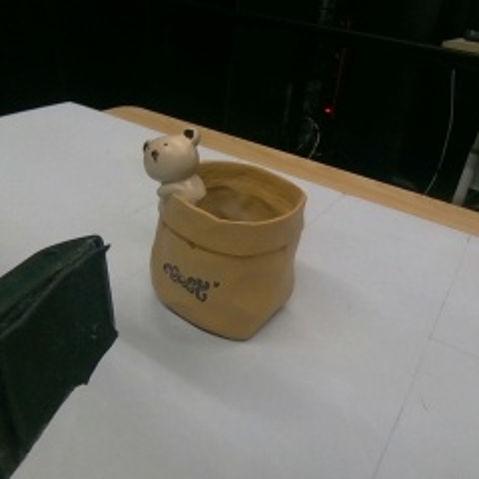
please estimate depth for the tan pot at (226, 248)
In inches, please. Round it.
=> The depth is 8 inches.
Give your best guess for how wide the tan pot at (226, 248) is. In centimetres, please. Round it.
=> Looks like 8 centimetres.
